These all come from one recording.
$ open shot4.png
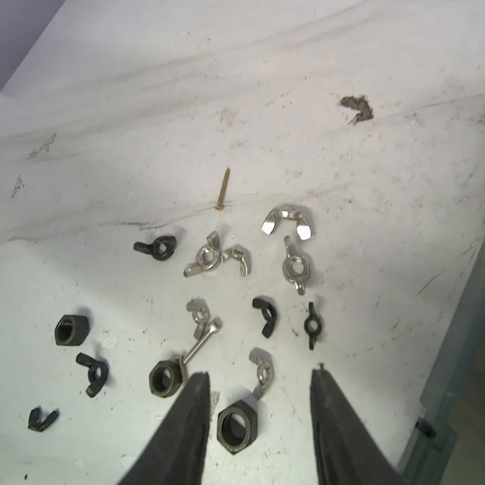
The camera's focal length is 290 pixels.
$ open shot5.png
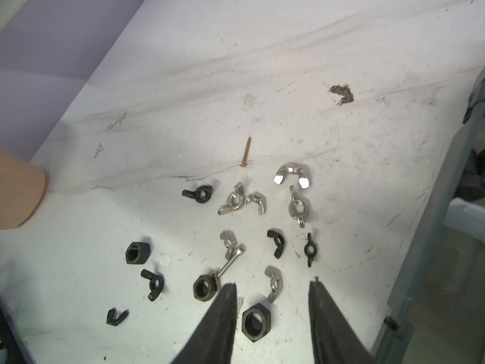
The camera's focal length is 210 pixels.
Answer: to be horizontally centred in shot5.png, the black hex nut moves right.
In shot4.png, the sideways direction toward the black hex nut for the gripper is left.
